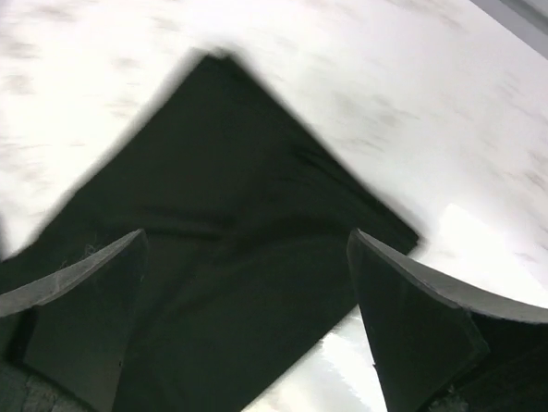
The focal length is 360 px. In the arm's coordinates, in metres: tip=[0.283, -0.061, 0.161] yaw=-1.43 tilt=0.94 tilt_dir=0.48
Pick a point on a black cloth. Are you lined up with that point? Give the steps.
Black cloth: pixel (216, 208)
Where the gripper would land, going straight down: (330, 216)
Error right in the image ~ -0.105 m
Error up in the image ~ 0.005 m
Image right, in the arm's axes = (cos(yaw), sin(yaw)) = (cos(-1.43), sin(-1.43)) = (0.140, -0.990)
Image up, in the arm's axes = (-sin(yaw), cos(yaw)) = (0.990, 0.140)
Move = error right * image right + error up * image up = -0.105 * (0.140, -0.990) + 0.005 * (0.990, 0.140) = (-0.010, 0.105) m
Target = tip + move = (0.283, -0.061) + (-0.010, 0.105) = (0.273, 0.044) m
Distance to move = sqrt((-0.010)**2 + 0.105**2) = 0.105 m
Lined up (within 0.02 m)? 0.105 >= 0.02, so no
